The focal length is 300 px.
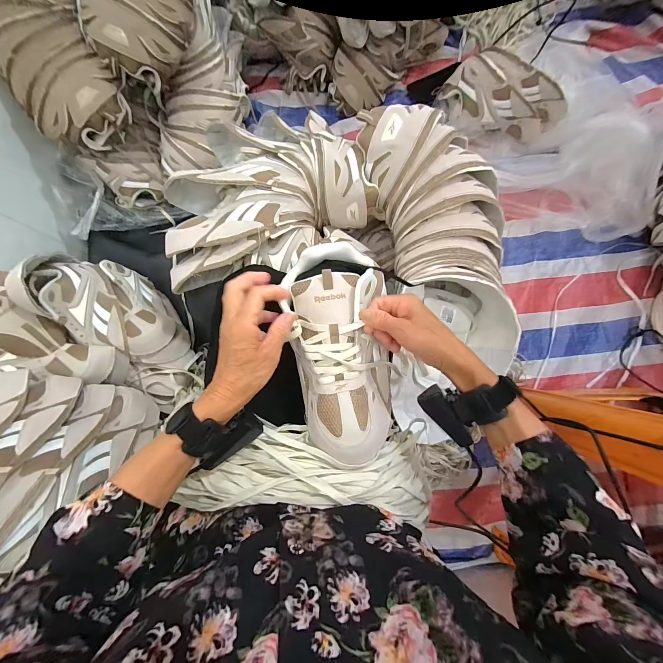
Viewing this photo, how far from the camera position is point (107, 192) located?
698mm

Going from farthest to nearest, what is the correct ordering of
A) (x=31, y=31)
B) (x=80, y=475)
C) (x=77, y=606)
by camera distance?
(x=31, y=31)
(x=80, y=475)
(x=77, y=606)

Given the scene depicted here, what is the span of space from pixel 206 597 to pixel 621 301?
3.072 feet

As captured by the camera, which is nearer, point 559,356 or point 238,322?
point 238,322

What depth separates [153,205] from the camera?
0.696m

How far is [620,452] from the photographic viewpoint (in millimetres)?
395

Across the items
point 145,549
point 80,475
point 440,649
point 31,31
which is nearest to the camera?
point 440,649

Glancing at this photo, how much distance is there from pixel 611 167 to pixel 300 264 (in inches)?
28.22

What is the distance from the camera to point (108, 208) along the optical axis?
0.652m

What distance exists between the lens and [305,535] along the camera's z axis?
0.255m

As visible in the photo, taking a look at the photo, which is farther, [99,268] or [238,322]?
[99,268]

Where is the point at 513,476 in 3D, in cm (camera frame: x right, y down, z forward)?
(17.7, 14.1, 28.8)

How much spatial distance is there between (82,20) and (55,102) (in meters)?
0.134

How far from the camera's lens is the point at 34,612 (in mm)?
184

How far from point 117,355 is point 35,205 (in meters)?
0.383

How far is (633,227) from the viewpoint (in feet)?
2.213

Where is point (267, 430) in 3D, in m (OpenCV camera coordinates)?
(-0.079, 0.122, 0.364)

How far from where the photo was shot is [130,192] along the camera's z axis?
0.647 metres

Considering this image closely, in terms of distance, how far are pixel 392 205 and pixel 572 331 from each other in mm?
549

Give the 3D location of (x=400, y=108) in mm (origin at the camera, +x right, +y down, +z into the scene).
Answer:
(105, -338, 448)

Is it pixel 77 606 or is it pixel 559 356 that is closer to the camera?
pixel 77 606

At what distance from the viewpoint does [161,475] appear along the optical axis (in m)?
0.258

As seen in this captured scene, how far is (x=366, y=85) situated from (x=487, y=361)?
696mm
